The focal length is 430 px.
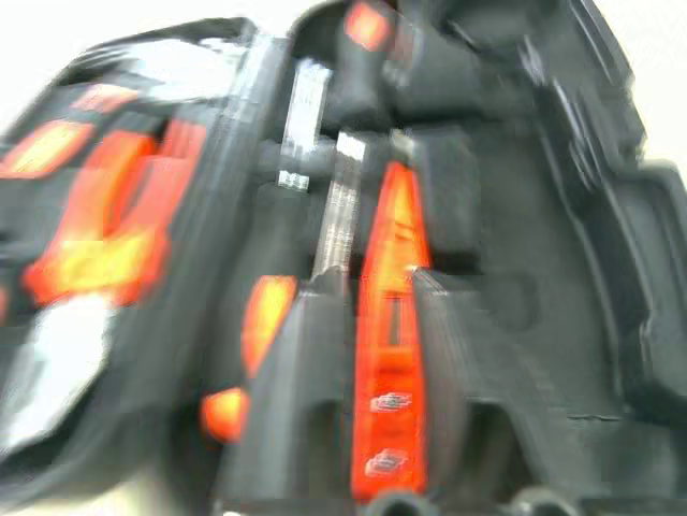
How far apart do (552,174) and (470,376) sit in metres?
0.114

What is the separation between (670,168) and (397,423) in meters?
0.106

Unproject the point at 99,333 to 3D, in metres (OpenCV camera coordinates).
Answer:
(-0.079, 0.023, 0.136)

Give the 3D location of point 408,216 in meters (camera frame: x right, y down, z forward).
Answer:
(0.021, -0.015, 0.138)

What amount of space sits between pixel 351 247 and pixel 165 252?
0.063 meters

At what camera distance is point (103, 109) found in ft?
0.656

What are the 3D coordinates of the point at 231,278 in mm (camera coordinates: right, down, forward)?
(-36, 6, 138)

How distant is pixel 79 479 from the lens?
0.371 ft

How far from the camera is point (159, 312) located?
13.0cm

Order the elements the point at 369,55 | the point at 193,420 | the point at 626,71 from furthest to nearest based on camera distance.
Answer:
the point at 369,55 → the point at 626,71 → the point at 193,420

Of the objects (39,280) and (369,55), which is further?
(369,55)

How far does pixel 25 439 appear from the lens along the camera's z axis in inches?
4.82

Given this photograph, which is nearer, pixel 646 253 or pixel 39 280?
pixel 646 253

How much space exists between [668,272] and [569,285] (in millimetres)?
26

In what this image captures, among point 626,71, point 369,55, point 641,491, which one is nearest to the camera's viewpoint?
point 641,491

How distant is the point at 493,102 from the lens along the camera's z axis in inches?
6.68

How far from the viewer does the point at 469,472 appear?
2.51 inches

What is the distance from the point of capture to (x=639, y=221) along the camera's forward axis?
118 mm

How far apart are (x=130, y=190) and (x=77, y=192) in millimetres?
21

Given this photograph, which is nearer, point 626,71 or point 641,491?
point 641,491

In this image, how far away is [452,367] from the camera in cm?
6.7

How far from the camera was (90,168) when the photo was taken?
17.7cm
